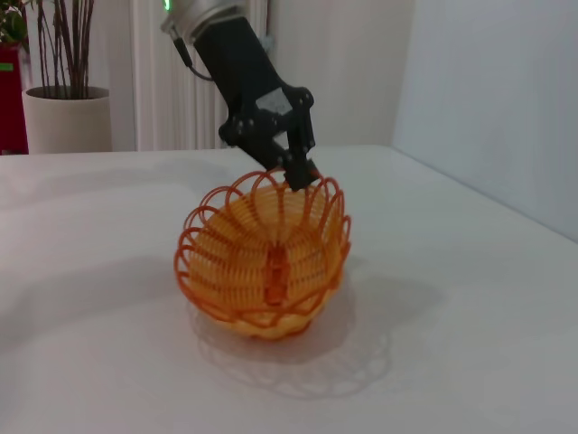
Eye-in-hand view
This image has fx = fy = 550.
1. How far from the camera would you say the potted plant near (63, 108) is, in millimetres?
1861
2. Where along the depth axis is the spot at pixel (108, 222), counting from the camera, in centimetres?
51.6
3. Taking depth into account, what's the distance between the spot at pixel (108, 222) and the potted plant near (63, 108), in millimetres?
1521
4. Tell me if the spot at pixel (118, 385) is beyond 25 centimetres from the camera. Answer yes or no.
Yes.
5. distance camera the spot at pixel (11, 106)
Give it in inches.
94.4
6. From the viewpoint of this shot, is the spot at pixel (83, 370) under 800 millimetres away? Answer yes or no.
Yes.
